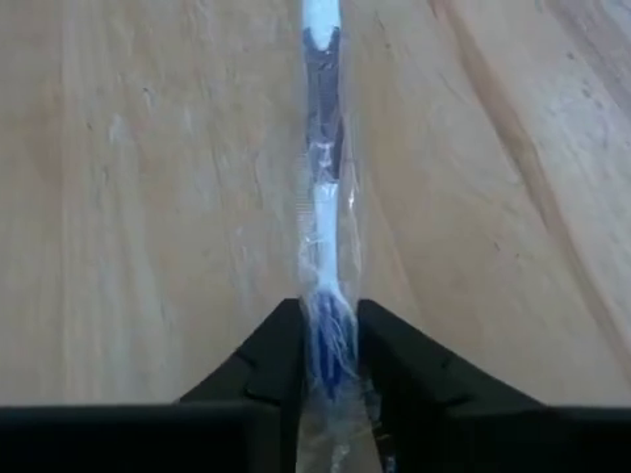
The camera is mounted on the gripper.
Can you estimate how far the brush at [320, 157] is from the point at [410, 122] in inches? Just the number.
1.3
Straight-line distance, the point at [543, 34] to the point at [121, 44] in inches? Just the number.
5.9
Give me the depth of the point at [121, 44]. In inches, please. Just the number.
5.5
From where this photo was taken, how far away is the brush at [320, 157] in inches? Just the number.
5.0
What's the camera depth reading for the point at [334, 160] in inches? Just the number.
5.0
What distance is the point at [526, 242] from the camera at in inches? Just the number.
4.8
